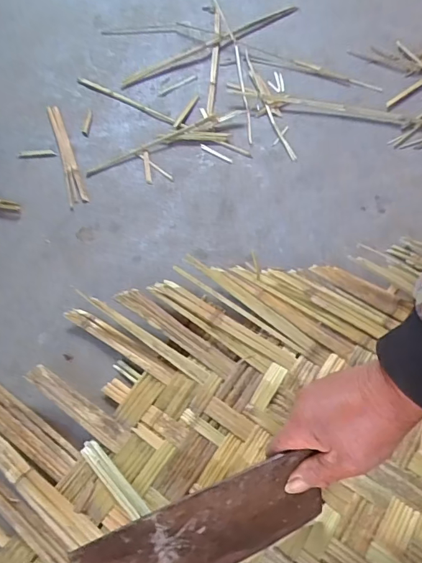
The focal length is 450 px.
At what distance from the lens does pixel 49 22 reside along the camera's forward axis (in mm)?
943

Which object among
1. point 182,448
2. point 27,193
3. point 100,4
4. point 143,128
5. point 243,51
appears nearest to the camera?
point 182,448

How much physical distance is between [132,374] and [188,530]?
0.622ft

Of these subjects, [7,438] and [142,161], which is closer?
[7,438]

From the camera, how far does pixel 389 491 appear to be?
41.1 centimetres

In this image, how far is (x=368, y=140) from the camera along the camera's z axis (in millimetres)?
706

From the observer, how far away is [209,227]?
613 mm

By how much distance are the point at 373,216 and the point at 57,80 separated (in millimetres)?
612

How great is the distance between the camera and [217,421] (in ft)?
1.476

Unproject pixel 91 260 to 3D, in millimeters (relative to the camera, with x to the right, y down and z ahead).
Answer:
(-158, -27, 584)

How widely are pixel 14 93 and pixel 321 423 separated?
0.780 metres

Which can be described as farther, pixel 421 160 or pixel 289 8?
pixel 289 8

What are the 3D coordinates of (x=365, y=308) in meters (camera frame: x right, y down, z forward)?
(0.176, 0.032, 0.520)

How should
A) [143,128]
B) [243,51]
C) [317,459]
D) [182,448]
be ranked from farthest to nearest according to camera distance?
1. [243,51]
2. [143,128]
3. [182,448]
4. [317,459]

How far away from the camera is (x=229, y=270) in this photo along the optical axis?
0.547m

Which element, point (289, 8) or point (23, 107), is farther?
point (289, 8)

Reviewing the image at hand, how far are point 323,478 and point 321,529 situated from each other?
0.322ft

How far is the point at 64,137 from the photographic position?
2.391 feet

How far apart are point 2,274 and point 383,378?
475 millimetres

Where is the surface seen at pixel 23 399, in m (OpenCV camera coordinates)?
(-0.205, 0.128, 0.474)

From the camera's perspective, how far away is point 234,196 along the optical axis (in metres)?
0.641

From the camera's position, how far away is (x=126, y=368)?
49.3cm

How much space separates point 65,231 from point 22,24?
0.615 meters
